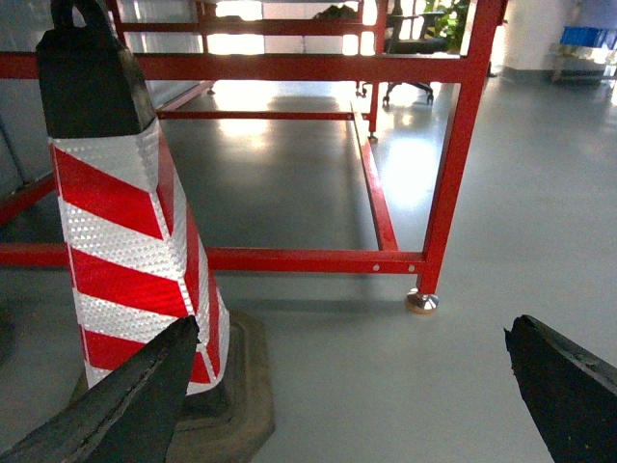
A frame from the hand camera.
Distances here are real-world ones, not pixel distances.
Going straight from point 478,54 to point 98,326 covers 701 mm.
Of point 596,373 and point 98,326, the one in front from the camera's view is point 596,373.
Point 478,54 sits 620 mm from the camera.
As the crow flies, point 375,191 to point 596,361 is 1189 mm.
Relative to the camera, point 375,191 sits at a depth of 1247 mm.
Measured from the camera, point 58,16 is 401 mm away.
